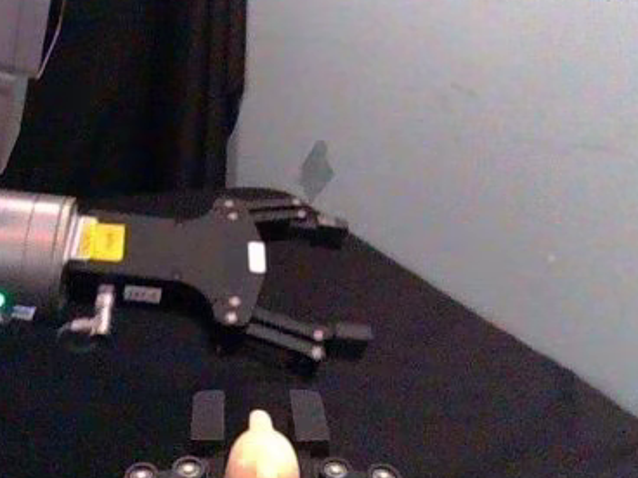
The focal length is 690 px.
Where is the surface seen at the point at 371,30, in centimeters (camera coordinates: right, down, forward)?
(5.4, -21.6, 70.5)

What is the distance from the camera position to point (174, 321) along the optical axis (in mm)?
544

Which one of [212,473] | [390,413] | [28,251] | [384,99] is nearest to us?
[212,473]

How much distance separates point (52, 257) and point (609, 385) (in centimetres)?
41.3

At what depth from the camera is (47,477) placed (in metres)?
0.367

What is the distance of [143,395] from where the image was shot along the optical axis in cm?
44.9

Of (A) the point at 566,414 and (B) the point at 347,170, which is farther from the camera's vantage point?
(B) the point at 347,170

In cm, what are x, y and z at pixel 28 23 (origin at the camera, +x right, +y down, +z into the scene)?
(-10.1, -7.5, 22.3)

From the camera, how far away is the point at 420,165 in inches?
26.47

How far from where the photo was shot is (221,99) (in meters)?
0.952

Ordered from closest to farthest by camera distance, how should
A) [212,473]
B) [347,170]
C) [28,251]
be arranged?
[212,473]
[28,251]
[347,170]

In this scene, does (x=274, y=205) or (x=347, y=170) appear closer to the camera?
(x=274, y=205)

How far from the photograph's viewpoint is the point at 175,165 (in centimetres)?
97.7

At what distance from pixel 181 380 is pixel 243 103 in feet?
1.881

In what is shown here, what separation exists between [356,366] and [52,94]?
1.951 feet

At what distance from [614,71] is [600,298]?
162 mm

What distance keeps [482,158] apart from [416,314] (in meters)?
0.145

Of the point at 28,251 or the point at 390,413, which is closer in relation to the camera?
the point at 28,251

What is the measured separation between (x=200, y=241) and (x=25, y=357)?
0.681 feet

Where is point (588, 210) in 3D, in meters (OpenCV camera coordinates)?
(0.194, -0.022, 0.526)

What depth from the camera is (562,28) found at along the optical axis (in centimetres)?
52.1

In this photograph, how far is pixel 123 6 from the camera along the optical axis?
0.884m

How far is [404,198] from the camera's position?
69.9 centimetres
